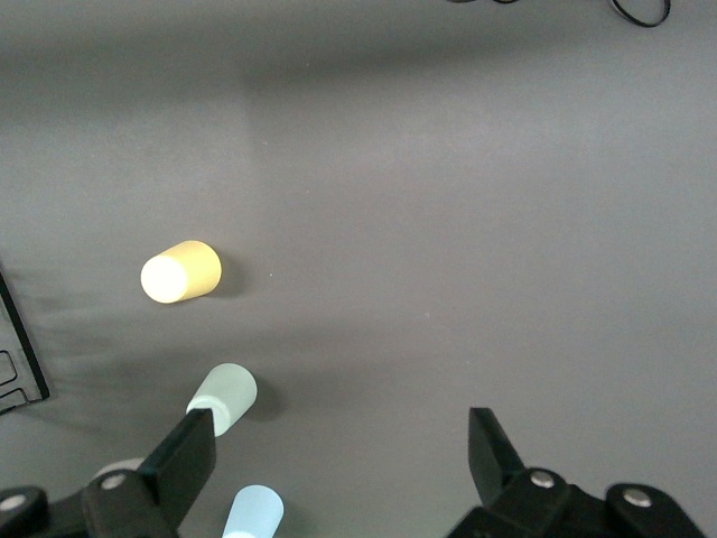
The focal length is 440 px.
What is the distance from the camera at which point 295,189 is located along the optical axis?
0.565 meters

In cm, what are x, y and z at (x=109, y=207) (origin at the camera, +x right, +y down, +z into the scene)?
(-33.9, -8.4, 57.9)

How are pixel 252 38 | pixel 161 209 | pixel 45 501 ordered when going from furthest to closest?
pixel 161 209
pixel 252 38
pixel 45 501

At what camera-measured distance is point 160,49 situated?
54.1 centimetres

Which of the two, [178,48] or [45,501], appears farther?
[178,48]

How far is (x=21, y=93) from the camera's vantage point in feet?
1.828

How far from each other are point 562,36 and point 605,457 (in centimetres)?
56.8

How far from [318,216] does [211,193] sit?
0.145m

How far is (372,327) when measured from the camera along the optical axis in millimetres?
592

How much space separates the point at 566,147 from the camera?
54.2 centimetres

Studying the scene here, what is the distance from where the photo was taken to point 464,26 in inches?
20.57

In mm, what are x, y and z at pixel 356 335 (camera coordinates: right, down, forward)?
(-6, 89, 595)

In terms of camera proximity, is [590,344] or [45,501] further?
[590,344]

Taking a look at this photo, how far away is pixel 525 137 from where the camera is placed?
541mm

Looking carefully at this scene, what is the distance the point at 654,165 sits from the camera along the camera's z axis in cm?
54.1

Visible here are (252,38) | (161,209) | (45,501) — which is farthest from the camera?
(161,209)

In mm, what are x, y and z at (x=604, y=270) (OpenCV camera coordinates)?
(319, 0, 566)

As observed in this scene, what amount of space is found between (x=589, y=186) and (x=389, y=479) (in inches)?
19.26

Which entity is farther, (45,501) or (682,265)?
(682,265)

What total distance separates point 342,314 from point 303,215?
0.142m

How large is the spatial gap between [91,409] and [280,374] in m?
0.290

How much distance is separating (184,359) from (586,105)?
629 millimetres

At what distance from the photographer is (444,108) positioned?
1.770 feet
